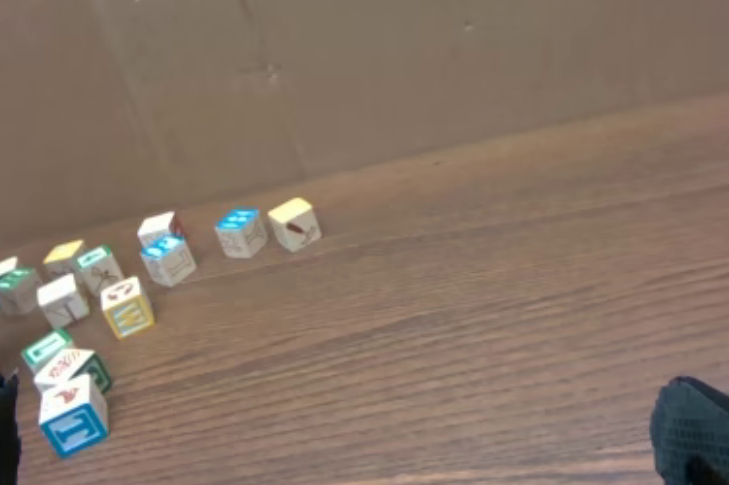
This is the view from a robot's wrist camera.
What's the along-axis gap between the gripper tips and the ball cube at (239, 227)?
Around 389 mm

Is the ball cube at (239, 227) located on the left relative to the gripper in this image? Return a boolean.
True

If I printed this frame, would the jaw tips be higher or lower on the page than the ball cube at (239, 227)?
Lower

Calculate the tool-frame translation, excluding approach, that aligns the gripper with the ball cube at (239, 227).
Left by 98 mm, down by 187 mm

